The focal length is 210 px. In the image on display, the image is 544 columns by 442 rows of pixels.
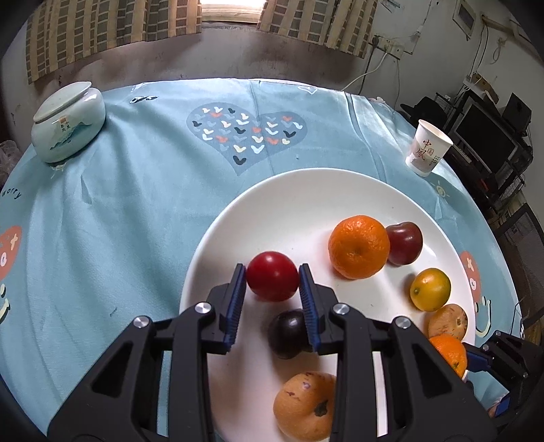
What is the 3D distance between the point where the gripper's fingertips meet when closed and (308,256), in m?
0.041

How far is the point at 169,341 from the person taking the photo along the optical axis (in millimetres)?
63

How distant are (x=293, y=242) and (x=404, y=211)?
0.421 ft

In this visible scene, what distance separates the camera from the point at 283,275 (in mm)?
115

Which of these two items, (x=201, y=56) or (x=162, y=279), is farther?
(x=201, y=56)

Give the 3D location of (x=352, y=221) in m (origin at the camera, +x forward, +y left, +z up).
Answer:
(0.136, -0.055, -0.004)

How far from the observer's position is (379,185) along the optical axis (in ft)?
0.634

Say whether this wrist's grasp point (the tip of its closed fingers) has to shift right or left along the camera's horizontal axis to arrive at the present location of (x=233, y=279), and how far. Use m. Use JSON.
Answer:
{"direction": "left", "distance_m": 0.020}

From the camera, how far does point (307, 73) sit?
2.577ft

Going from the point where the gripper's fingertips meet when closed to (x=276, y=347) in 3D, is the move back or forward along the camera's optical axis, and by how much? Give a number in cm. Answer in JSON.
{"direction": "back", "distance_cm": 3.3}

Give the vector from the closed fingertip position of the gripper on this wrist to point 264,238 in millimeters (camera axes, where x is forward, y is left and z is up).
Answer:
(22, 5, 18)

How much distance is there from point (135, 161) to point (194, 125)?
0.095m

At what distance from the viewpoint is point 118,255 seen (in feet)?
0.427

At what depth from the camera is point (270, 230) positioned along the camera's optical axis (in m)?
0.157

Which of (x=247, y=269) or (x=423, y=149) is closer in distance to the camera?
(x=247, y=269)

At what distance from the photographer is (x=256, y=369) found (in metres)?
0.102

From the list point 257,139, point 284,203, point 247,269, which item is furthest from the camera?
point 257,139

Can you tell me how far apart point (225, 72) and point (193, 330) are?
3.062 feet

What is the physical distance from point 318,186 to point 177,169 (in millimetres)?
140

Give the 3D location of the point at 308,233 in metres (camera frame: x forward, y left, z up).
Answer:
(0.171, -0.030, -0.015)

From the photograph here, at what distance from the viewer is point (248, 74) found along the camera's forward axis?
0.748 metres

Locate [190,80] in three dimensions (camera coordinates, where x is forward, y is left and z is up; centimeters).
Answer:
(34.4, 16.9, 28.1)

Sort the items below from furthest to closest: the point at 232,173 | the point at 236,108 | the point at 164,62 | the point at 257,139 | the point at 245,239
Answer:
the point at 164,62
the point at 236,108
the point at 257,139
the point at 232,173
the point at 245,239

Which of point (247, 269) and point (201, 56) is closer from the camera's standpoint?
point (247, 269)

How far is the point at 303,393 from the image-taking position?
7.3 centimetres

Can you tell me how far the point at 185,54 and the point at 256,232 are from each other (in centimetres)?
86.8

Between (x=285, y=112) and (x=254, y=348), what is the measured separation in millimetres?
312
